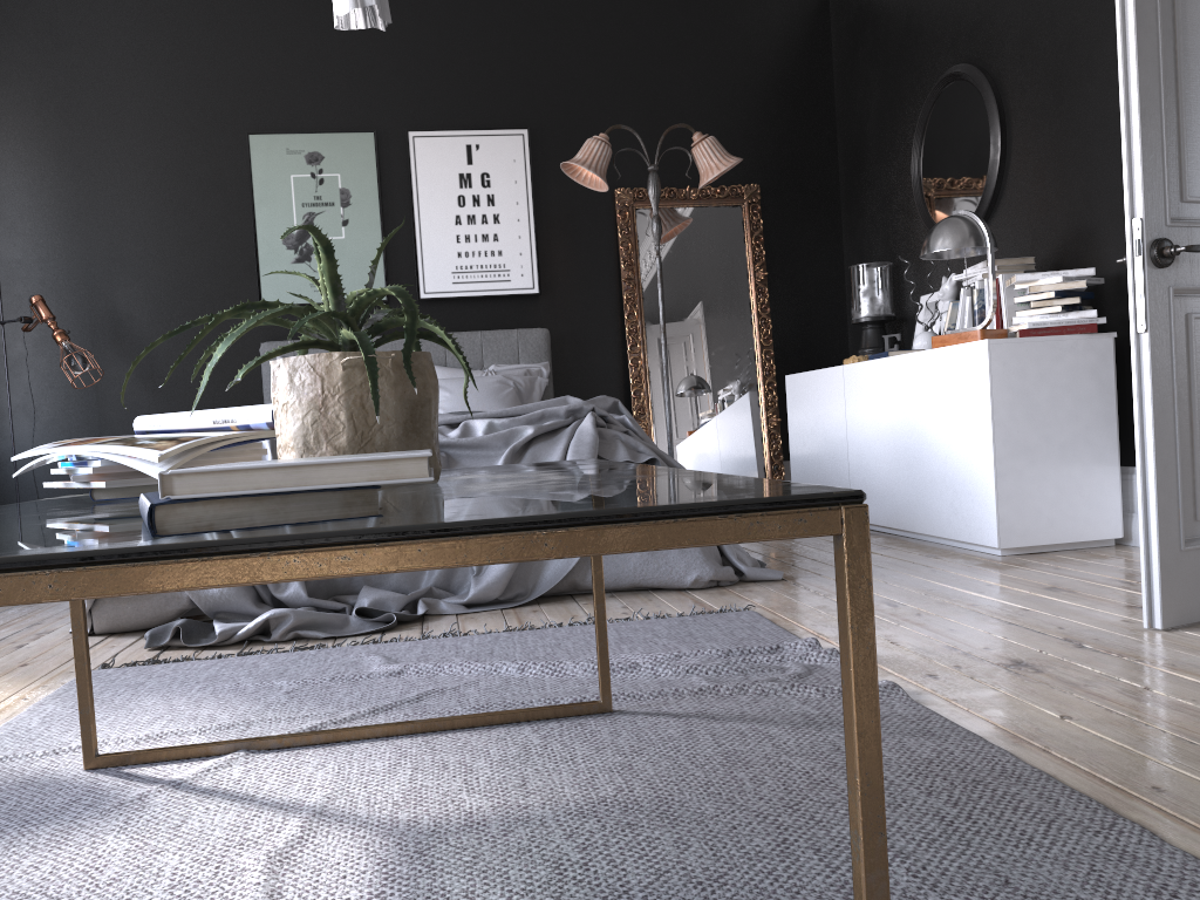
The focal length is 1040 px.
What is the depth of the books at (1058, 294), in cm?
436.3
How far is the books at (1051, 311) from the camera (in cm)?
437.1
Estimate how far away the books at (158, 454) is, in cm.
175.1
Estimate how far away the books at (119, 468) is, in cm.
172.5
